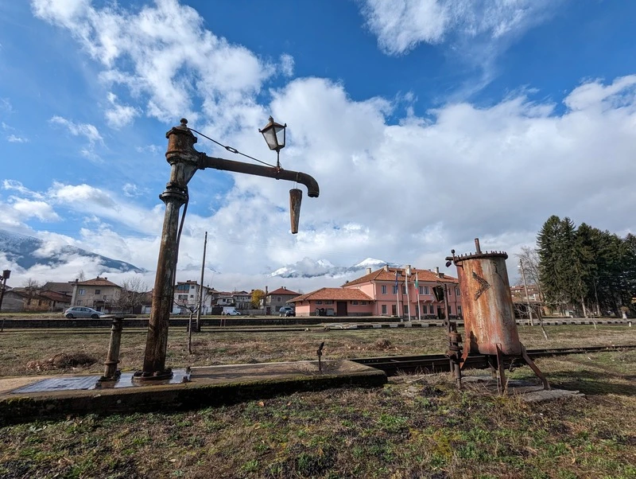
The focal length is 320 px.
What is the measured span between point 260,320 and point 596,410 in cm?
3016

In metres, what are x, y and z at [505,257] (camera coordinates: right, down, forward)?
(3.49, 0.33, 5.96)

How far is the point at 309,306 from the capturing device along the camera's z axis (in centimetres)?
5284

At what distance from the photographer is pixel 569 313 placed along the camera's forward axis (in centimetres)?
6047

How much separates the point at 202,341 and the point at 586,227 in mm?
62603

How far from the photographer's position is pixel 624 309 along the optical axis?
5241 cm

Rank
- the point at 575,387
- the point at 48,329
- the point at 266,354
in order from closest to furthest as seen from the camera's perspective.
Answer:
the point at 575,387, the point at 266,354, the point at 48,329

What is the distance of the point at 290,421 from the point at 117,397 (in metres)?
2.16

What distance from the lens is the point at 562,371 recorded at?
795cm

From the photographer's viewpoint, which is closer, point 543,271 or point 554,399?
point 554,399

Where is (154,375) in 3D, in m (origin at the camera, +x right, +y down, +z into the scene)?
(-2.33, 1.94, 4.57)

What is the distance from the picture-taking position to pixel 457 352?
5.72 meters

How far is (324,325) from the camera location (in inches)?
1217

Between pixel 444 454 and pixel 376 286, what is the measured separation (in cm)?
5076

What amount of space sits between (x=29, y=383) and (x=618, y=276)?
77397mm

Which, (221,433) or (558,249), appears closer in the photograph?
(221,433)

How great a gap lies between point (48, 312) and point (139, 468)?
253 feet

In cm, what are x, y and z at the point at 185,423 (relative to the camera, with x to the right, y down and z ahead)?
(-156, 217, 377)

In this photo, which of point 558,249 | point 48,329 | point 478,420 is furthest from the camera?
point 558,249

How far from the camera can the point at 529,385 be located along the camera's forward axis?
579 centimetres

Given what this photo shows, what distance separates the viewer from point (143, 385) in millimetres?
4293

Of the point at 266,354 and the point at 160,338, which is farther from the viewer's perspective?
the point at 266,354

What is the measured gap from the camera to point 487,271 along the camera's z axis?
5.85 meters
